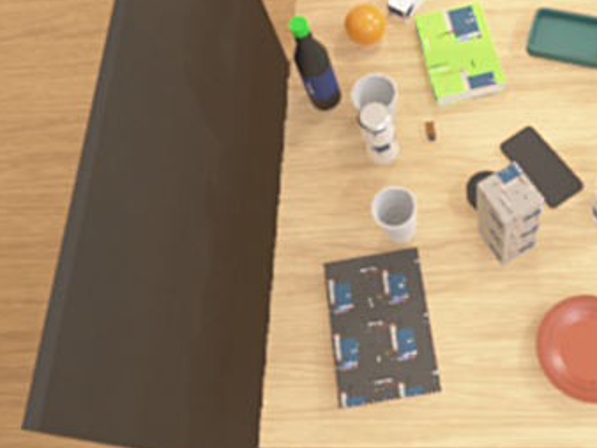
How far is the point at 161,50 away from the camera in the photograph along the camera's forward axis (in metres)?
1.166

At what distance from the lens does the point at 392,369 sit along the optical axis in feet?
3.721

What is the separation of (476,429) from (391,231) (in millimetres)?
320

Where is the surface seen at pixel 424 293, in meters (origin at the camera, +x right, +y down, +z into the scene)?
(0.201, 0.111, 1.163)

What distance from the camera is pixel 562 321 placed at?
1106 mm

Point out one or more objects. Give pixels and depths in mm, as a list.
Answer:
- plate [590,348]: 1087 mm

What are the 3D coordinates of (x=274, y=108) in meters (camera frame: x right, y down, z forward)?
(-0.059, -0.287, 1.819)

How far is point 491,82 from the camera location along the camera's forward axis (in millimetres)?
1251

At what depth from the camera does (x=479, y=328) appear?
114.1cm

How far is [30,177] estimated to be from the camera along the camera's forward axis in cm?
251.6

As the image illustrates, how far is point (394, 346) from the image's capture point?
3.759 ft

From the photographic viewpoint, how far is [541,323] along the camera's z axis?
1.104m
